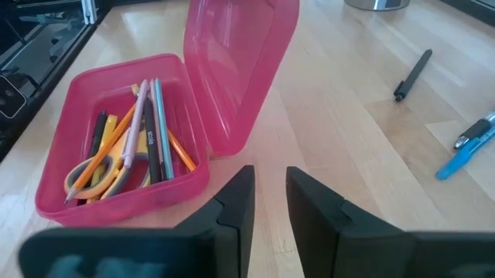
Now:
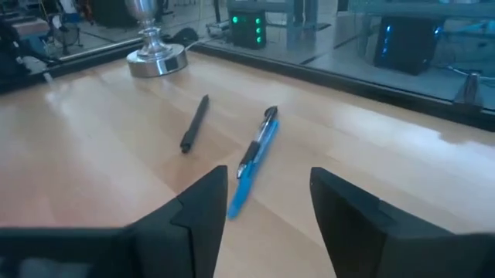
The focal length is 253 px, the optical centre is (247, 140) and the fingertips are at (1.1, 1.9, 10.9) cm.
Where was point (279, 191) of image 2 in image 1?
out of view
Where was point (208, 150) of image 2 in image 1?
[422, 108]
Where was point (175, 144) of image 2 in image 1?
[388, 89]
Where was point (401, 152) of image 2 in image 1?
out of view
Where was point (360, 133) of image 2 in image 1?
out of view
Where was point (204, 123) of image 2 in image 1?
[420, 79]
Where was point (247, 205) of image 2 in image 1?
[458, 175]
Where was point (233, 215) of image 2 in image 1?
[443, 178]
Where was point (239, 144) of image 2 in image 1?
[460, 115]
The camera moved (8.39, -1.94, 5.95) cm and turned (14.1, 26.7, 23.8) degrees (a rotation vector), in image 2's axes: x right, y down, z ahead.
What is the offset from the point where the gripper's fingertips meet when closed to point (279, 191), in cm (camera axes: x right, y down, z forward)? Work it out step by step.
Match in image 1: out of view, so can't triangulate
Depth ≈ 23.3 cm
Right of the camera = (x - centre x) × depth / focal length = (279 - 247) × 23.3 / 253 = 2.9 cm
Down from the camera = (y - centre y) × depth / focal length = (191 - 140) × 23.3 / 253 = 4.7 cm
From the fingertips = (right, down, depth) - fingertips = (2.9, 4.7, 23.3) - (1.1, 1.9, 10.9) = (1.8, 2.8, 12.4) cm
Between the fingers? no
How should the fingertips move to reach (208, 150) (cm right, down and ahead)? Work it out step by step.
Match in image 1: (422, 108)
Lens distortion: small
Without the rotation = (422, 108) rotated by (-14.1, -26.7, -23.8) degrees = (273, 136)
Parallax in x = 273 - 208 = 65 px
Pixels from centre = 273 - 247 = 26 px
Depth = (focal length × move right - pixels from centre × move ahead) / parallax = (253 × 8.39 - 26 × 5.95) / 65 = (2122.67 - 154.7) / 65 = 1967.97 / 65 = 30.3 cm
Right of the camera = (x - centre x) × depth / focal length = (208 - 247) × 30.3 / 253 = -4.7 cm
Down from the camera = (y - centre y) × depth / focal length = (150 - 140) × 30.3 / 253 = 1.2 cm
From the fingertips = (right, down, depth) - fingertips = (-4.7, 1.2, 30.3) - (1.1, 1.9, 10.9) = (-5.8, -0.7, 19.4) cm
Between the fingers? no
